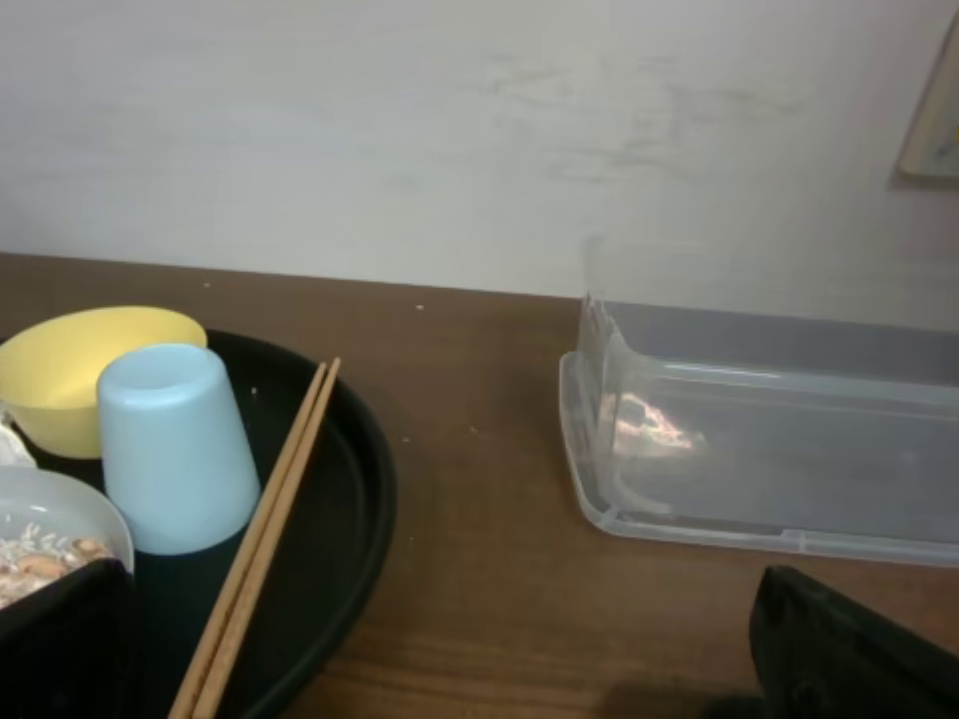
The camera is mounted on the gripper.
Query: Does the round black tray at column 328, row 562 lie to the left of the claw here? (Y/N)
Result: Y
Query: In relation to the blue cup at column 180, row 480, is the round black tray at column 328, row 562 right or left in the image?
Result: right
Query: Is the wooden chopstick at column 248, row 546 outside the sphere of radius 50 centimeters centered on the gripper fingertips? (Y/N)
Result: N
